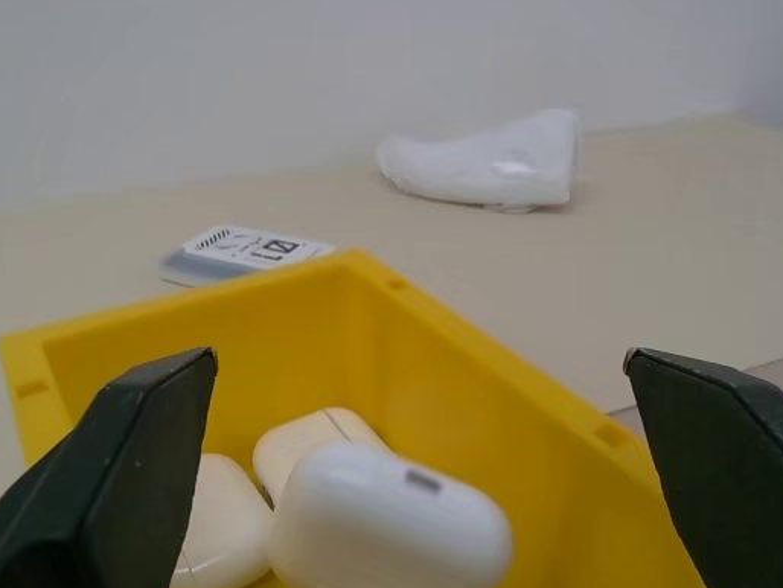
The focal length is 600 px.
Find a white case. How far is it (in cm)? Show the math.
Location: (398, 549)
Edges: (279, 506), (495, 584)
Size in pixels = √((495 − 279)² + (584 − 506)²) = 230 px
True size ≈ 5.2 cm
Distance = focal length × true size ÷ size in pixels = 600 × 5.2 ÷ 230 = 13.6 cm
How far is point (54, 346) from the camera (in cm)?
16.4
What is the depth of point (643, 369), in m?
0.099
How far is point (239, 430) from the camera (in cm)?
20.7
